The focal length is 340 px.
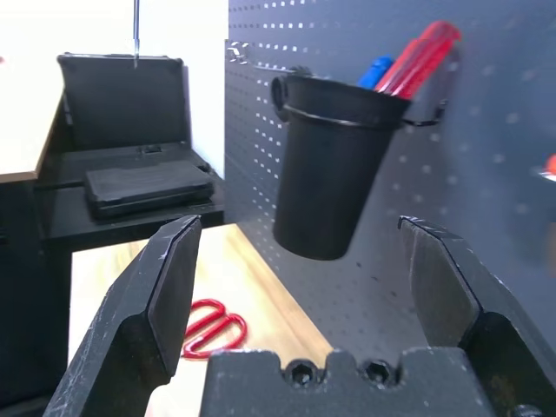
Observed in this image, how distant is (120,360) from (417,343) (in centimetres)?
28.4

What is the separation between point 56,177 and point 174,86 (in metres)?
0.608

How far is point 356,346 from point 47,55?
1660 mm

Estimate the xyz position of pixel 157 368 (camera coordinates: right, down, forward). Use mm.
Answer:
(-30, 41, 86)

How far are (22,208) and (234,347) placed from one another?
0.464 meters

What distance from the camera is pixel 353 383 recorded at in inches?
2.20

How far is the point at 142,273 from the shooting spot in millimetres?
89

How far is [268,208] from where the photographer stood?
535mm

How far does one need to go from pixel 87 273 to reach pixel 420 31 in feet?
1.728

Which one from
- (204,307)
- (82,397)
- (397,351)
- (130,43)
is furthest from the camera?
(130,43)

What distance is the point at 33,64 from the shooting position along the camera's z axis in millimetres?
1397

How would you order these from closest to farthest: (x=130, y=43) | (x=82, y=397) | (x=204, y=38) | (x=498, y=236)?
(x=82, y=397)
(x=498, y=236)
(x=204, y=38)
(x=130, y=43)

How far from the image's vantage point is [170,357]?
0.090 metres

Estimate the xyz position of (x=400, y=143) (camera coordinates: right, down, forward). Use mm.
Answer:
(103, -51, 285)

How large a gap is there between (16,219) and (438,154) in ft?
2.201

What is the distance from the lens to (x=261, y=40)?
484 mm

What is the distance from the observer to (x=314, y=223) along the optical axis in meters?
0.238

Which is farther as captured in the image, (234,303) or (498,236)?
(234,303)

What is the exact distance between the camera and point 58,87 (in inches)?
51.02

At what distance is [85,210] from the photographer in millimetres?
929

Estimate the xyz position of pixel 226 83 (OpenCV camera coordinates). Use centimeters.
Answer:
(-9.2, -22.7, 64.0)

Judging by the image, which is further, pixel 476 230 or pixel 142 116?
pixel 142 116

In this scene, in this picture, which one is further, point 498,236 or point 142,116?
point 142,116
